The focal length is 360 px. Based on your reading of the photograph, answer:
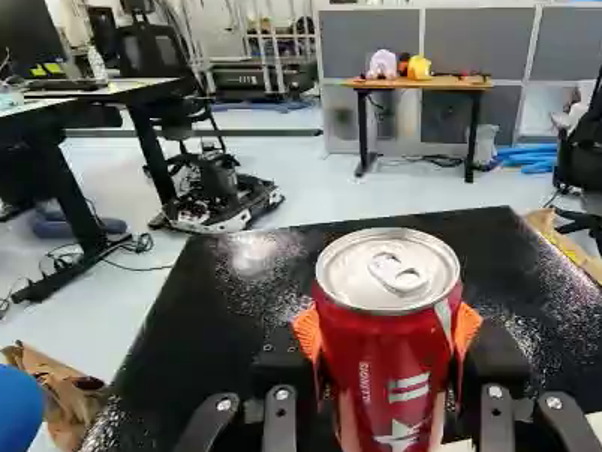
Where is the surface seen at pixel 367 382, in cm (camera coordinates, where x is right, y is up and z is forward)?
(2.5, -5.9, 13.0)

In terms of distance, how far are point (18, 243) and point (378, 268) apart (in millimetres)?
2995

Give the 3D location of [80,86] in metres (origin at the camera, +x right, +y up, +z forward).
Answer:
(-1.064, 0.687, 2.121)

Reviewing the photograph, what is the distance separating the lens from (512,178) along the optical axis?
2584mm

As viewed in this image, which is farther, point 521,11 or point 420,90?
point 420,90

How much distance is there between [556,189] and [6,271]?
3.444m

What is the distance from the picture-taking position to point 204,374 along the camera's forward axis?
30.4 centimetres

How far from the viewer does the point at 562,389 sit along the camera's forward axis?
0.228 m

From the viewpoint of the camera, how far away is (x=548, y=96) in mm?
2661

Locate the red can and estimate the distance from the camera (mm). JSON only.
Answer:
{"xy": [390, 389], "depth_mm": 129}

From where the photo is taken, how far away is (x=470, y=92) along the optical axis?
8.072 ft

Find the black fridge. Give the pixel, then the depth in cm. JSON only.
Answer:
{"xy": [244, 301], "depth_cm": 37.9}

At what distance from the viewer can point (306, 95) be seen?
6622 mm

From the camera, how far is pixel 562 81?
8.439 ft

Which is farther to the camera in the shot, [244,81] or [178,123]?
[244,81]

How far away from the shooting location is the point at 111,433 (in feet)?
0.888

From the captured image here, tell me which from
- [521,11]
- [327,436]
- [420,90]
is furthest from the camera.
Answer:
[420,90]

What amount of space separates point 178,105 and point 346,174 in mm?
1301

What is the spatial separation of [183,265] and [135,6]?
237.4cm
